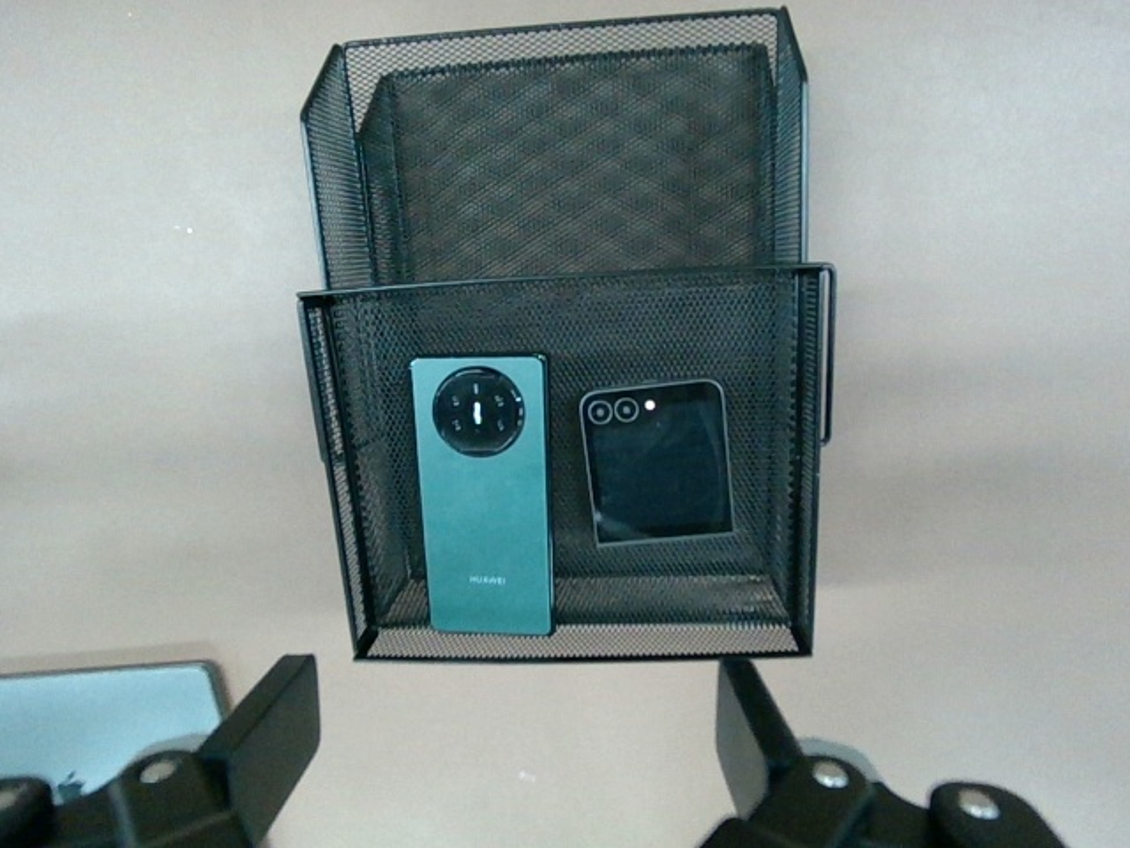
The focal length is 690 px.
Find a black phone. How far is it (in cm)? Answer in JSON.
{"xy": [657, 461], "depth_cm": 34.7}
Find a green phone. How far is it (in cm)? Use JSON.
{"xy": [482, 497], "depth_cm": 36.0}
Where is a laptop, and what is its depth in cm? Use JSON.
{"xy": [105, 700], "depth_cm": 56.6}
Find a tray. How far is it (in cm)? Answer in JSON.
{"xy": [804, 444], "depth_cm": 34.5}
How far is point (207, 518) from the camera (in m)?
0.528
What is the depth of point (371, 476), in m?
0.399
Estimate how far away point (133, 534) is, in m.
0.536
